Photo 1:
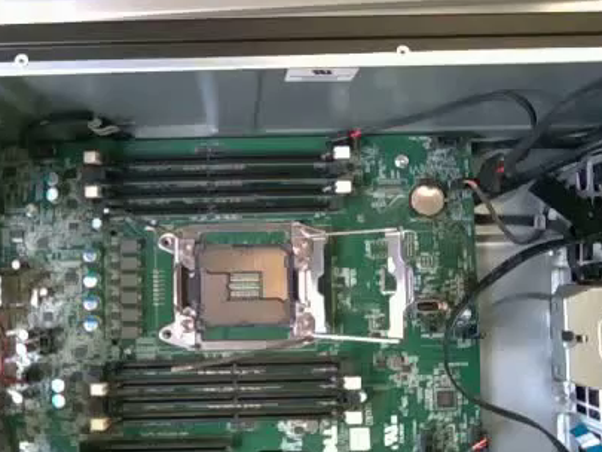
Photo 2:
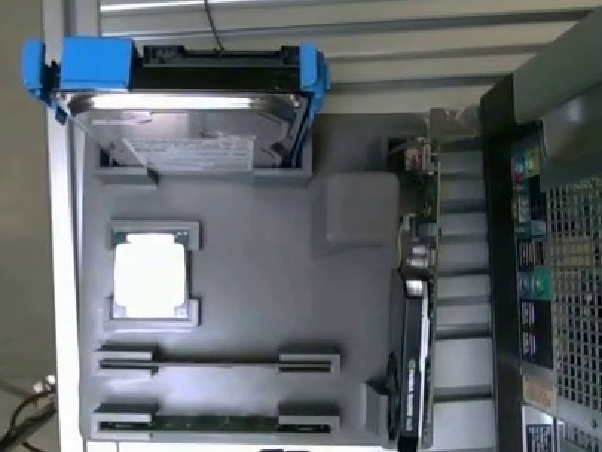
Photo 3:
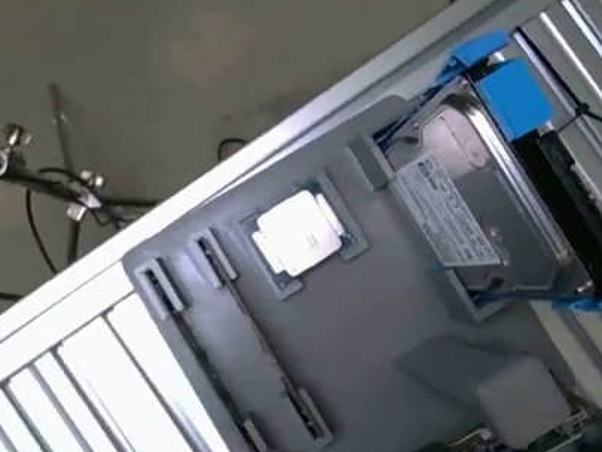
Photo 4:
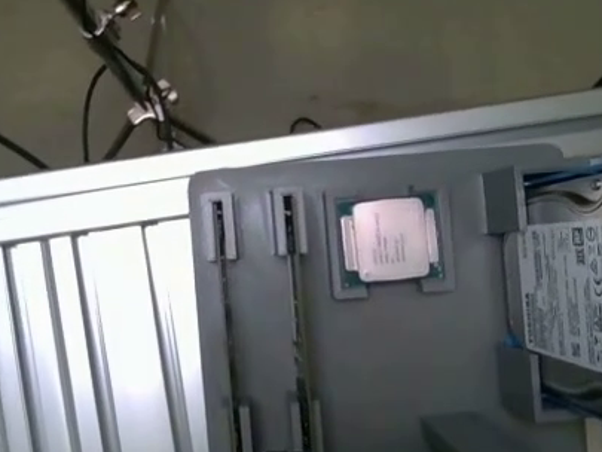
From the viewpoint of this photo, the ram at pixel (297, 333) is 313 mm away.
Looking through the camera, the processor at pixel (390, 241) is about 313 mm away.
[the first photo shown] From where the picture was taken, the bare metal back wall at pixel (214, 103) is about 289 mm away.
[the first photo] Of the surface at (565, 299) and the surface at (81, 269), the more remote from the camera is the surface at (81, 269).
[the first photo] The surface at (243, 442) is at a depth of 347 mm.
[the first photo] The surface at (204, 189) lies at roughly 355 mm from the camera.
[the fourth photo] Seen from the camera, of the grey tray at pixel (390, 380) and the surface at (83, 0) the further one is the surface at (83, 0).
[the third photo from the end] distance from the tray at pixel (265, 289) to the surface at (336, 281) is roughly 45 mm
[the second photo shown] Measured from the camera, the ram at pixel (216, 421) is 348 mm away.
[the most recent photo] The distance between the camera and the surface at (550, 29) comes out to 1239 mm.
